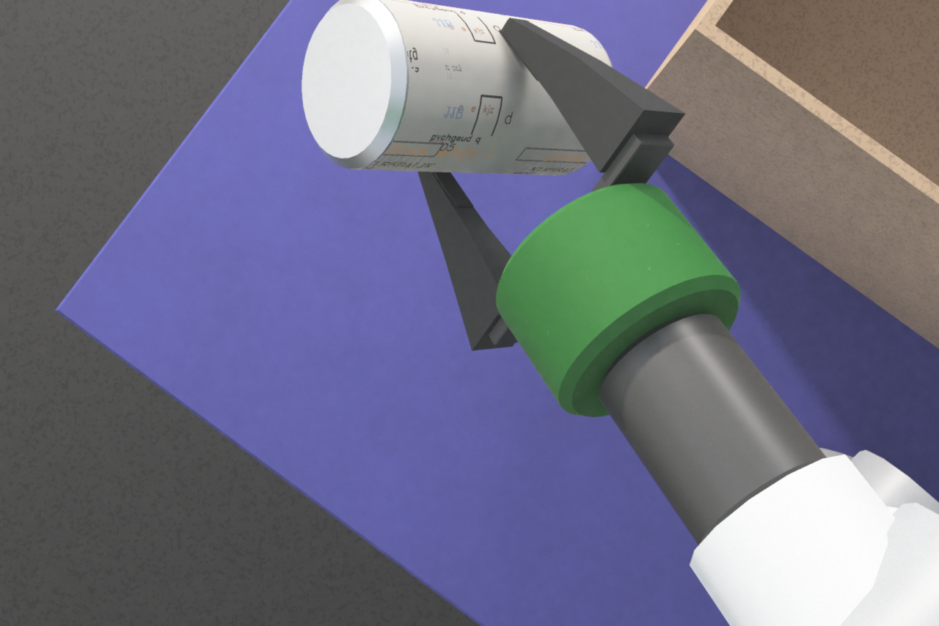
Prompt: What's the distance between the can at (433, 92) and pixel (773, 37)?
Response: Around 388 mm.

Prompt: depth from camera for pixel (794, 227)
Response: 719 mm from the camera.

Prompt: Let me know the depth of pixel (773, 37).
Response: The depth is 754 mm.

